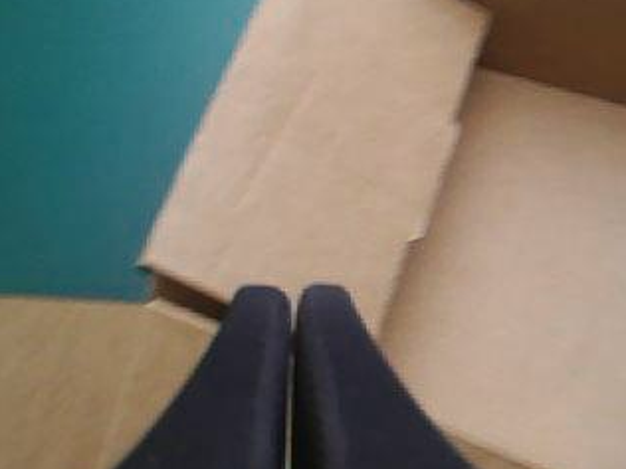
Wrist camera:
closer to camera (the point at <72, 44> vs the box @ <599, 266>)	the box @ <599, 266>
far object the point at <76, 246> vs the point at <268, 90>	the point at <76, 246>
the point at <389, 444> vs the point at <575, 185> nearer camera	the point at <389, 444>
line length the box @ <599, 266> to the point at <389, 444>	39.9 centimetres
